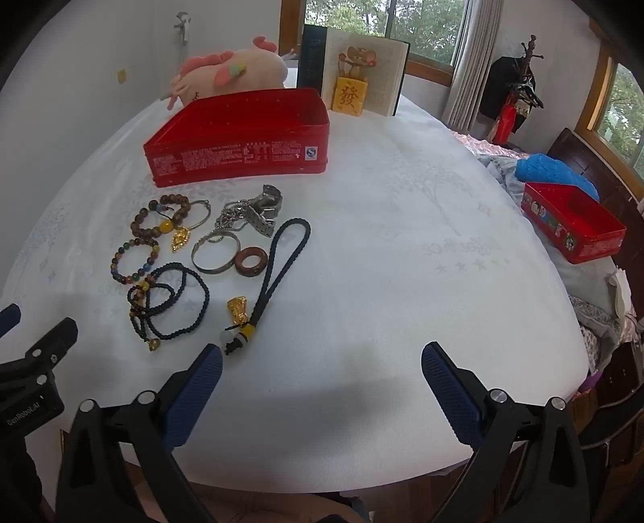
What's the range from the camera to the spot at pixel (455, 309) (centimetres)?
19.6
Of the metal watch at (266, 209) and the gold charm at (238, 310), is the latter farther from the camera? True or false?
false
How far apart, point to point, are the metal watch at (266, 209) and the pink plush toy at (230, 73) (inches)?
17.3
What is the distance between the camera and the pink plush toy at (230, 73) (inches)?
15.2
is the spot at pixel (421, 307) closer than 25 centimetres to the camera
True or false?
true
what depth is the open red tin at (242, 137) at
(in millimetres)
248
